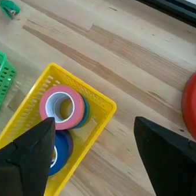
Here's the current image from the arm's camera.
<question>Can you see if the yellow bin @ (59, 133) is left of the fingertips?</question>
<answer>Yes.</answer>
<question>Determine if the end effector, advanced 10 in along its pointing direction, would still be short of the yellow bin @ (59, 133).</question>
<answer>No.</answer>
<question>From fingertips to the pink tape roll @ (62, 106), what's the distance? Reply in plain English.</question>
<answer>The distance separating the pink tape roll @ (62, 106) from the fingertips is 20.1 cm.</answer>
